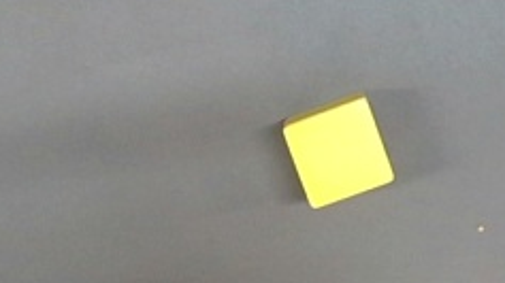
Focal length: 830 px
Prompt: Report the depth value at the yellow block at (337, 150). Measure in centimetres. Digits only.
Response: 45.2

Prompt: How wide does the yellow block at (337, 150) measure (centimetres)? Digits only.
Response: 4.8

